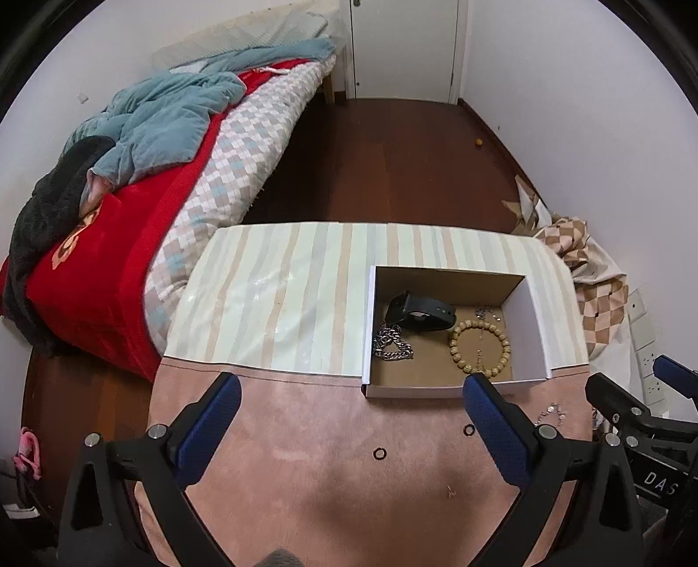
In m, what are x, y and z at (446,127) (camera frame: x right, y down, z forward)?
(0.640, -1.041, 1.497)

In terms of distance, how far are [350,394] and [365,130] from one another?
62.76 inches

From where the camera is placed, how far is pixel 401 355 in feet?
0.918

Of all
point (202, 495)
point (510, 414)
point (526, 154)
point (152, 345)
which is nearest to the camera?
point (510, 414)

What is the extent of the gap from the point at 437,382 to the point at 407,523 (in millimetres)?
156

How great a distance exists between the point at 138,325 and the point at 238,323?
176 millimetres

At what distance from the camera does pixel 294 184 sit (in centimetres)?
116.4

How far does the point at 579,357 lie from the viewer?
254 millimetres

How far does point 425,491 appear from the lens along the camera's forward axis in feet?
0.655

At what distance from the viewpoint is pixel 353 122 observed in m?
1.538

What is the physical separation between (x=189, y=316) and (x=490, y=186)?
4.389 feet

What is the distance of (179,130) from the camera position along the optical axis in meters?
0.460

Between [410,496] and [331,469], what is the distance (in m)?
0.084

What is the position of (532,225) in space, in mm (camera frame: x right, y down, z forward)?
(582, -192, 701)

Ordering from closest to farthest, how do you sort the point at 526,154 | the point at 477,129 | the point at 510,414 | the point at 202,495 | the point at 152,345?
the point at 510,414 < the point at 202,495 < the point at 152,345 < the point at 526,154 < the point at 477,129

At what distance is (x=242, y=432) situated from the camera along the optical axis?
23.9cm

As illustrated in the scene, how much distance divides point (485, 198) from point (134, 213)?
4.198ft

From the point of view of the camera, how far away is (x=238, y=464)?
219 millimetres

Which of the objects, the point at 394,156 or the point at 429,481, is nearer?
the point at 429,481

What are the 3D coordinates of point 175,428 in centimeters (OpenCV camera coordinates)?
(-5.5, 4.5, 6.4)

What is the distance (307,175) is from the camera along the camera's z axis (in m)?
1.200

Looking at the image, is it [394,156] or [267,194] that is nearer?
[267,194]

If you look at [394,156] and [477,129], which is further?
[477,129]
